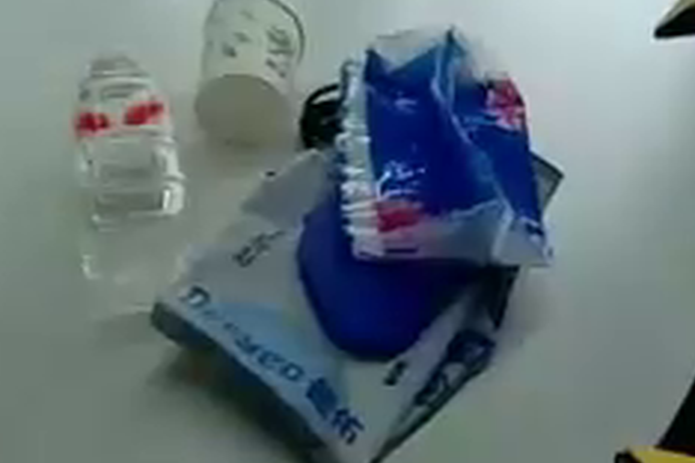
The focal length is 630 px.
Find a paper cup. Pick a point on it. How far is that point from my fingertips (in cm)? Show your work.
Where the fingertips would meet: at (289, 431), depth: about 12.4 cm
Paper cup: at (253, 31), depth: about 36.8 cm
Forward = object depth - fingertip depth = 36.8 - 12.4 = 24.4 cm
Right of the fingertips: about -2.6 cm
Down from the fingertips: about -14.6 cm
Total distance = sqrt(forward^2 + right^2 + down^2) = sqrt(24.4^2 + (-2.6)^2 + (-14.6)^2) = 28.6 cm
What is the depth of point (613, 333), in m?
0.296
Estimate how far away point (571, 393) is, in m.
0.264
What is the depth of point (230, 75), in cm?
34.4
